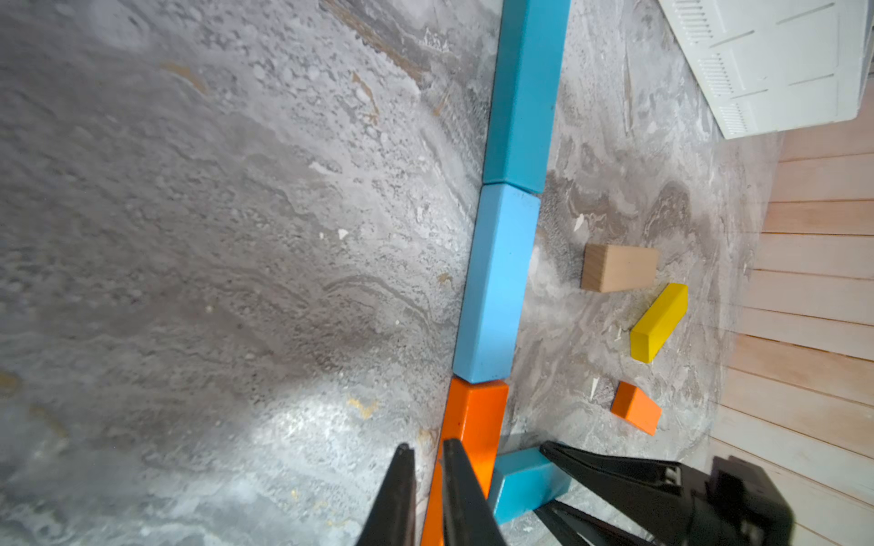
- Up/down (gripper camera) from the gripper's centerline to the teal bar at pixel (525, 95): Up
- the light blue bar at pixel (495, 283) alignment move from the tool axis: Right 3.1 cm and up 2.3 cm
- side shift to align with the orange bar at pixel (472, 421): Right 2.0 cm
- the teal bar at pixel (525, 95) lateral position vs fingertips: Right 4.2 cm
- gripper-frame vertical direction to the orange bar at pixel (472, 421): Down
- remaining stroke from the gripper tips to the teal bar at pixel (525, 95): 8.9 cm
